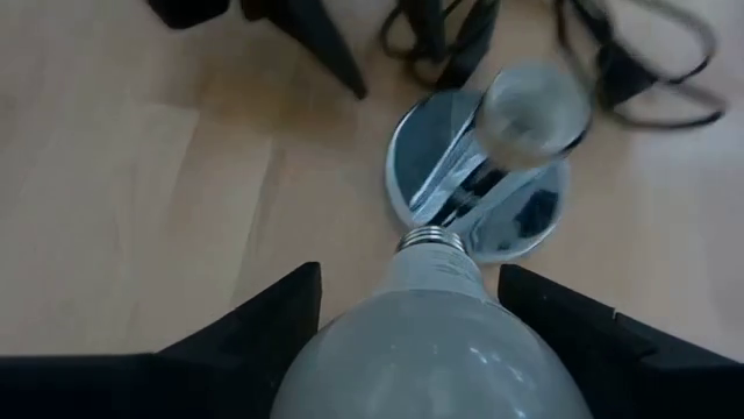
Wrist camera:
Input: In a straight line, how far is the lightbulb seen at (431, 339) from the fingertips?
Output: It's 4.8 cm.
